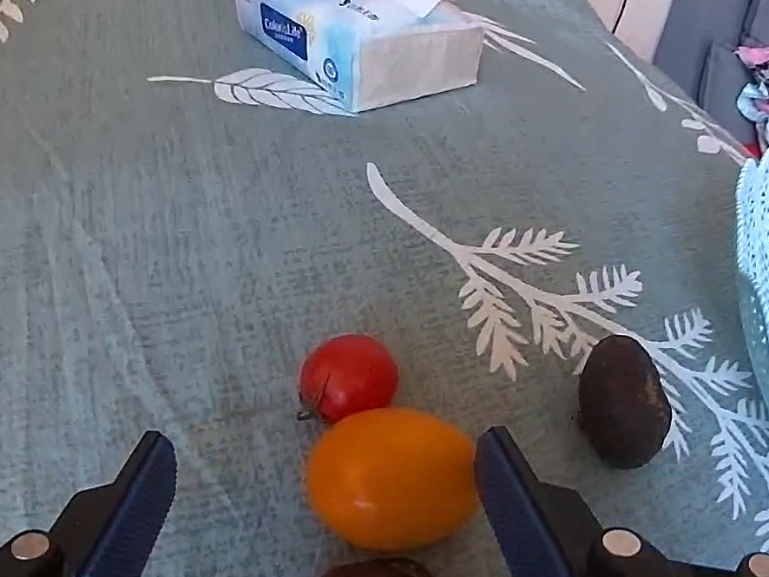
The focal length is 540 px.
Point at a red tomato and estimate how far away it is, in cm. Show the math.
Location: (347, 376)
Edge pixels: (299, 391), (395, 361)
Apparent size = sqrt((395 - 299)**2 + (391 - 361)**2) = 101 px
Actual size ~ 2.8 cm
Distance from the camera = focal length * actual size / apparent size = 540 * 2.8 / 101 = 15.0 cm
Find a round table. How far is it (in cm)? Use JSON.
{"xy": [26, 213], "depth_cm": 19.0}
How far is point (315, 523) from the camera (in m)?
0.14
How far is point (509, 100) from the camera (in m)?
0.28
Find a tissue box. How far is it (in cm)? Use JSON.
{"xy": [358, 29], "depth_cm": 22.2}
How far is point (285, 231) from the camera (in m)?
0.20
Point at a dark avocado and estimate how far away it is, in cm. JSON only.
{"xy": [624, 402], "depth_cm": 13.9}
